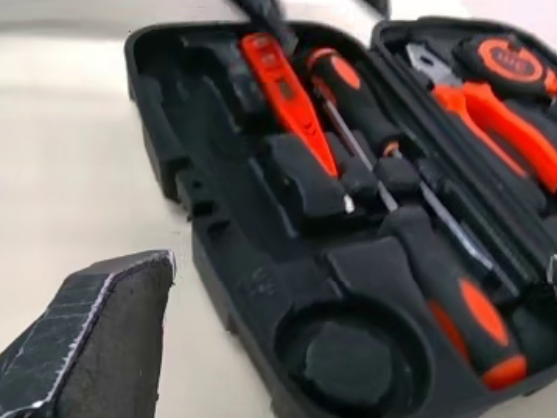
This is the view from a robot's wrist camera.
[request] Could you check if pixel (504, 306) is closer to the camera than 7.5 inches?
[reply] No
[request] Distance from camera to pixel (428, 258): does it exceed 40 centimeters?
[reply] No
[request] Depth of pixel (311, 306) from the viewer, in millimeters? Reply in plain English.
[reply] The estimated depth of pixel (311, 306) from the camera is 232 millimeters.
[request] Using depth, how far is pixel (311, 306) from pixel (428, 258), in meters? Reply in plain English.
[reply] The actual distance between pixel (311, 306) and pixel (428, 258) is close to 0.058 meters.
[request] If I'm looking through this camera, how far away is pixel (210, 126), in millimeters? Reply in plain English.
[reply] Pixel (210, 126) lies at roughly 311 millimeters from the camera.
